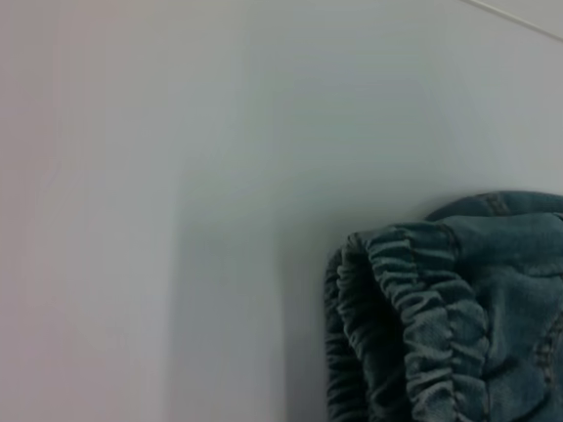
[INFO] the spot at pixel column 83, row 146 camera distance: 205 millimetres
[INFO] camera depth of the spot at pixel column 255, row 297: 213 millimetres
[INFO] estimated 3D distance, the spot at pixel column 63, row 316 to the spot at pixel column 283, row 249: 82 millimetres
[INFO] nearer to lens (the spot at pixel column 63, row 316 / the spot at pixel column 25, row 55): The spot at pixel column 63, row 316
[INFO] the spot at pixel column 359, row 117 / the spot at pixel column 255, row 297 distance: 103 millimetres
[INFO] viewer distance to the spot at pixel column 359, row 117: 271 millimetres
[INFO] the spot at pixel column 423, row 31 camera distance: 317 millimetres
